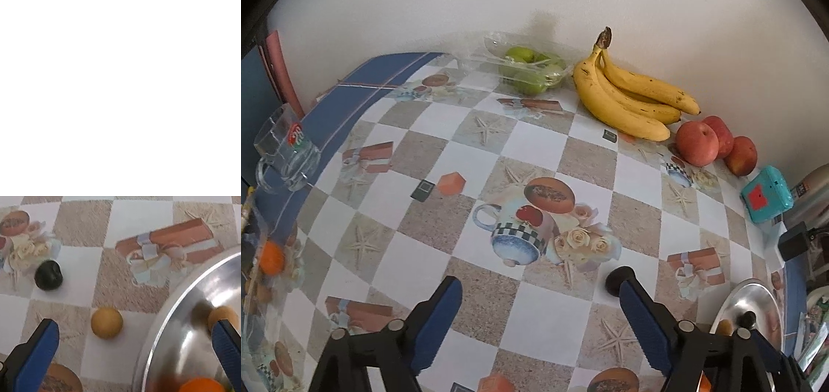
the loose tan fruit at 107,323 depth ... 17.0cm
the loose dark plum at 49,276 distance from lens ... 19.6cm
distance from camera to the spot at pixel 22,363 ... 7.9cm
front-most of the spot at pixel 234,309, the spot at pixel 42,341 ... the spot at pixel 42,341
